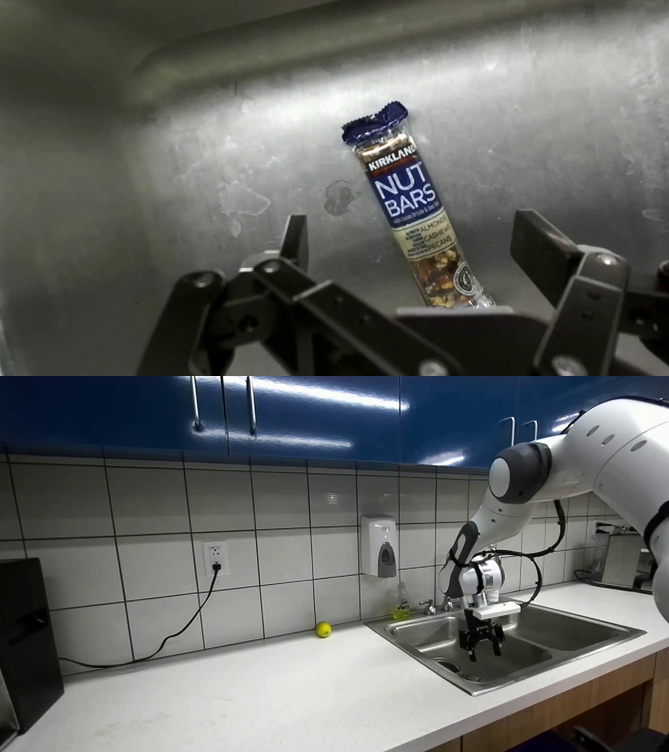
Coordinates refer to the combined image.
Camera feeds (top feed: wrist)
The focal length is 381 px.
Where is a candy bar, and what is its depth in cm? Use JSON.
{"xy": [410, 198], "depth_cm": 23.0}
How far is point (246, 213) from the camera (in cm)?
25.8
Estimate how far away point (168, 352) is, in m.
0.082
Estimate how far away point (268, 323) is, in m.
0.104
